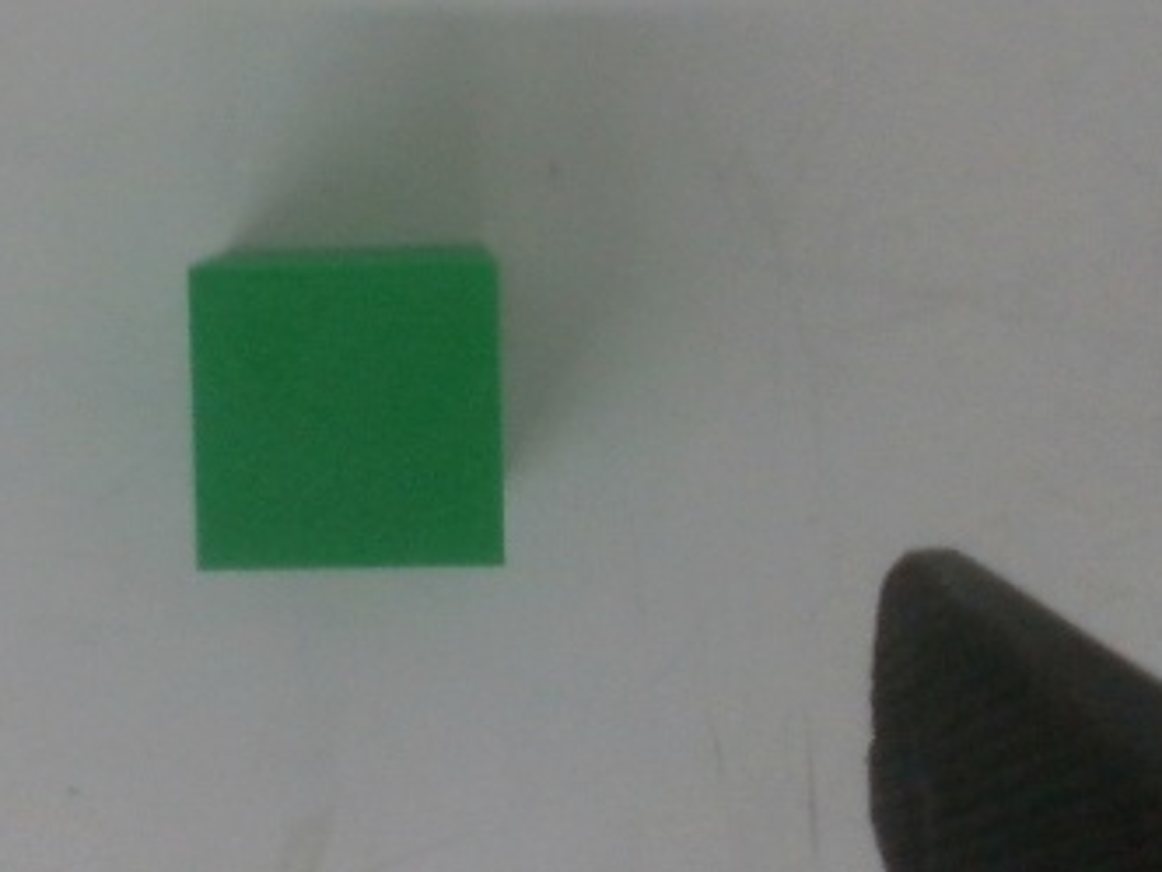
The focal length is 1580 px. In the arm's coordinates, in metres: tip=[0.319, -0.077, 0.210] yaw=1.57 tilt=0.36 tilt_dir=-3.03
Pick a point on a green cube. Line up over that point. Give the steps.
Green cube: pixel (351, 404)
Spot straight below the gripper: (428, 458)
Gap right in the picture ≈ -0.012 m
Gap up in the picture ≈ 0.009 m
Picture right, in the arm's axes = (cos(yaw), sin(yaw)) = (cos(1.57), sin(1.57)) = (0.001, 1.000)
Picture up, in the arm's axes = (-sin(yaw), cos(yaw)) = (-1.000, 0.001)
Move = gap right * picture right + gap up * picture up = -0.012 * (0.001, 1.000) + 0.009 * (-1.000, 0.001) = (-0.009, -0.012) m
Goal = tip + move = (0.319, -0.077) + (-0.009, -0.012) = (0.310, -0.089) m
Length of the move = sqrt((-0.009)^2 + (-0.012)^2) = 0.015 m
Lined up already (within 0.02 m)? 0.015 < 0.02, so yes
